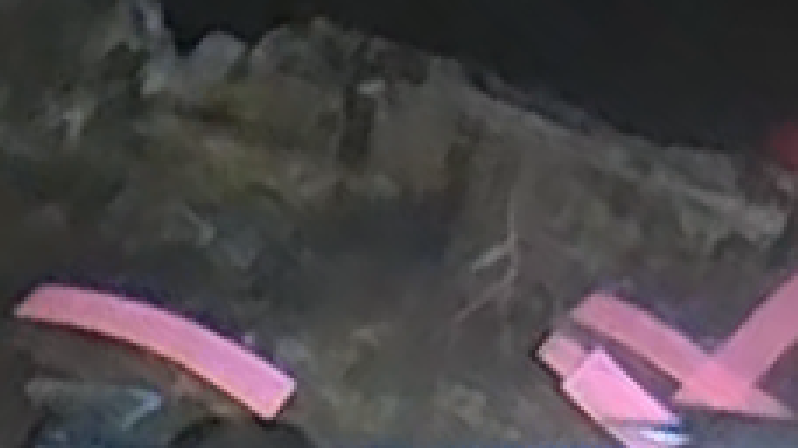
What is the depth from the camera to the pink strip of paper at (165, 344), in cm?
51.1
